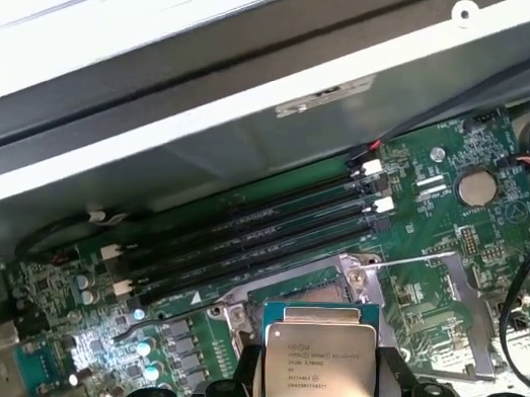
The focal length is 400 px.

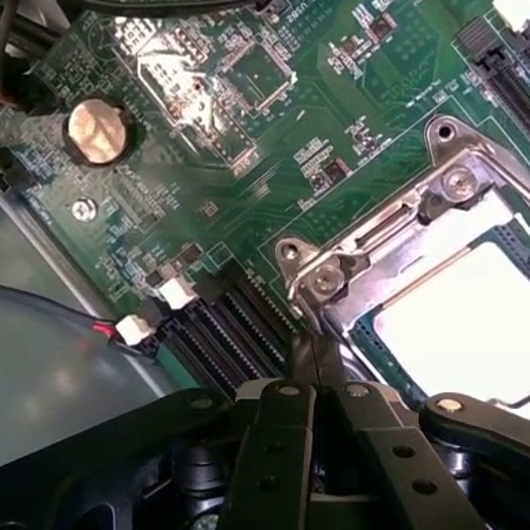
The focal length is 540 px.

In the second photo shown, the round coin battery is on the left.
